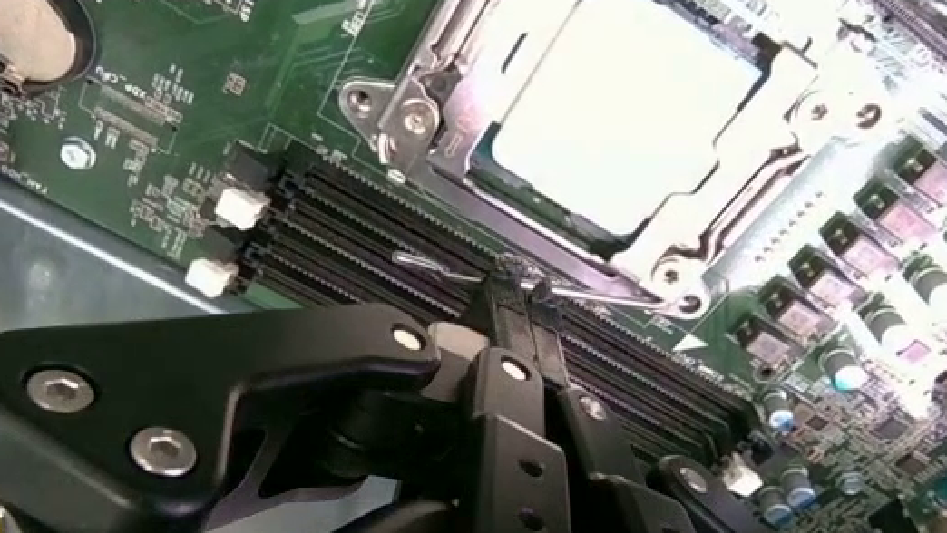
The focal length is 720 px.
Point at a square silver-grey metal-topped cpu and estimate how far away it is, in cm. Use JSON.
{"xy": [630, 93], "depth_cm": 14.6}
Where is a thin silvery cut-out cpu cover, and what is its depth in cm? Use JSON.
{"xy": [713, 191], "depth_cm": 15.9}
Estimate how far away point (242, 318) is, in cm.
9.7
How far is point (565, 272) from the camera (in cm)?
17.8
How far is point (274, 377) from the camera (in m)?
0.090
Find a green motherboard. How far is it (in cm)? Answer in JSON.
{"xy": [185, 100], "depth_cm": 16.0}
